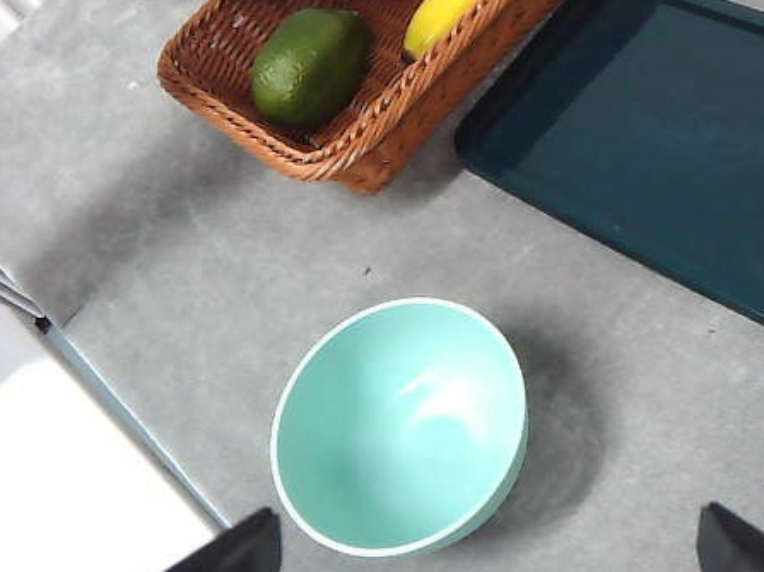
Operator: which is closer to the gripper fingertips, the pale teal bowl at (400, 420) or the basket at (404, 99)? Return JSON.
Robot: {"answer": "pale teal bowl"}
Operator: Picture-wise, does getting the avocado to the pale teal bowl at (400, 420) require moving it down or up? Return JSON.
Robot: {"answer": "down"}
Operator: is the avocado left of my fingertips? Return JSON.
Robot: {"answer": true}
